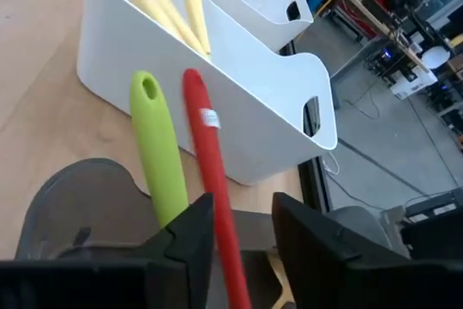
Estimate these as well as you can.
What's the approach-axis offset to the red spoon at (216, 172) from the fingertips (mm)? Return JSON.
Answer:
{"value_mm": 25}
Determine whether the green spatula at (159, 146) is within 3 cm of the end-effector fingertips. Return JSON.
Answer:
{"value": false}
